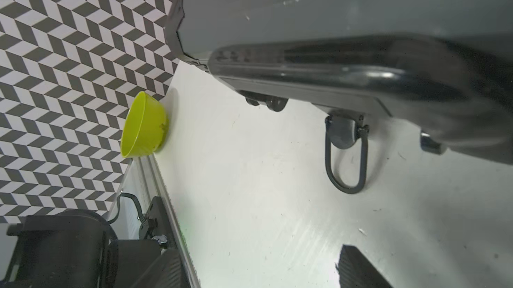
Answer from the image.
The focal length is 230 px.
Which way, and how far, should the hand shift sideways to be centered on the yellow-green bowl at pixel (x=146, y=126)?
left by 15 cm
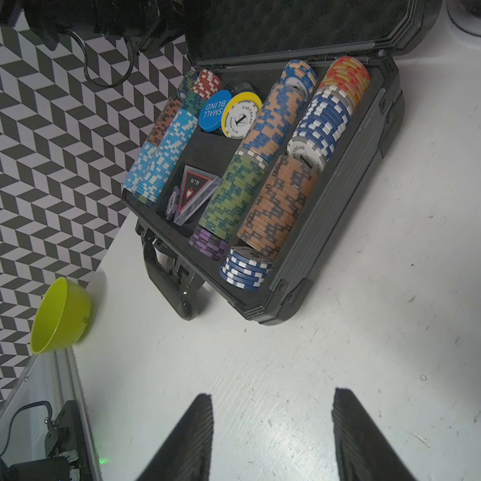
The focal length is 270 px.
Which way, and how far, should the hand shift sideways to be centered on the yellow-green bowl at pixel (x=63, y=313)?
left by 28 cm
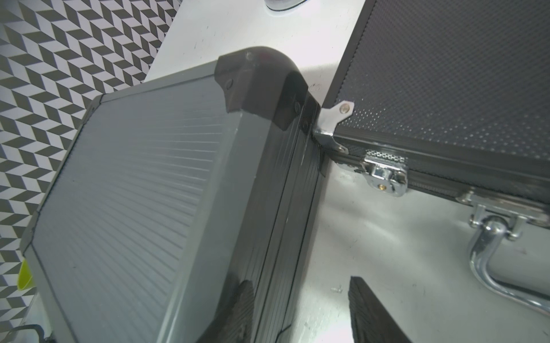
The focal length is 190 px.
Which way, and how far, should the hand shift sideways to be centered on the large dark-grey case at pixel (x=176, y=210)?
left by 6 cm
